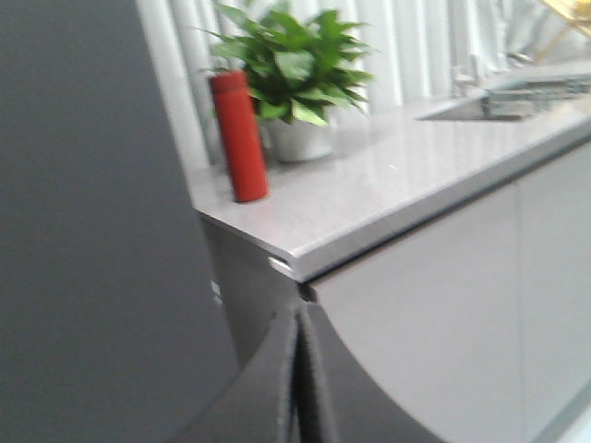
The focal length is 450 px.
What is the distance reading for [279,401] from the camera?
0.240 feet

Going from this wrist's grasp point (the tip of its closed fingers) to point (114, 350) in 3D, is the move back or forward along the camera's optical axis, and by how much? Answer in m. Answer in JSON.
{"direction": "forward", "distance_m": 0.397}

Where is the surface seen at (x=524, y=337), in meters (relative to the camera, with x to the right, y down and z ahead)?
(0.549, 0.306, 1.114)

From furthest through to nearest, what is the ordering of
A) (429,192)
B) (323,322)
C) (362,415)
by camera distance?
(429,192), (323,322), (362,415)

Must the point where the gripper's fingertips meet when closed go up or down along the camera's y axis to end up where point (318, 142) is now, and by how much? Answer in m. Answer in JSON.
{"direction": "up", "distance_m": 0.205}

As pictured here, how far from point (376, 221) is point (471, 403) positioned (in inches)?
22.20

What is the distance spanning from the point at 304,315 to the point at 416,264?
75.1 centimetres

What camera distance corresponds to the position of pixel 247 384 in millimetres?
78

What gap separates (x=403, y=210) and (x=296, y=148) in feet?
1.36

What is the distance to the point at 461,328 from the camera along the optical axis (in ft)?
3.09

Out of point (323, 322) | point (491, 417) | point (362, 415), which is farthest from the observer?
point (491, 417)

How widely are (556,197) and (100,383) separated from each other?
1026 millimetres

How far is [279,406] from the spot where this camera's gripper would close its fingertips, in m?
0.05

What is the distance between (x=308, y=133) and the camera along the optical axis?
3.571 ft

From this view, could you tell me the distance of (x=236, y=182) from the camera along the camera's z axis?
891 millimetres

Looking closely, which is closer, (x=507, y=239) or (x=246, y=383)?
(x=246, y=383)

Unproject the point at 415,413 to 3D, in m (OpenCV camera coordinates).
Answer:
(0.227, 0.395, 0.894)

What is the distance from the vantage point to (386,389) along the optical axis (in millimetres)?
828

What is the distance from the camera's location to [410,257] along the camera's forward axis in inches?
32.05

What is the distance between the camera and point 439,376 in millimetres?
924

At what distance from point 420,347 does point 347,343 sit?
19.4cm

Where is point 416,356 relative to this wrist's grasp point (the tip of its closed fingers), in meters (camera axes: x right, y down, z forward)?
(0.224, 0.245, 0.751)

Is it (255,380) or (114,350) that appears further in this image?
(114,350)

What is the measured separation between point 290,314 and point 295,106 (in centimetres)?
91.5

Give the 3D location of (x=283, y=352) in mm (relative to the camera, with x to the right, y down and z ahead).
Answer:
(-3, 28, 89)

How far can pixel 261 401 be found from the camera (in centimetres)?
7.3

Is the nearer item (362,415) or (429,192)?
(362,415)
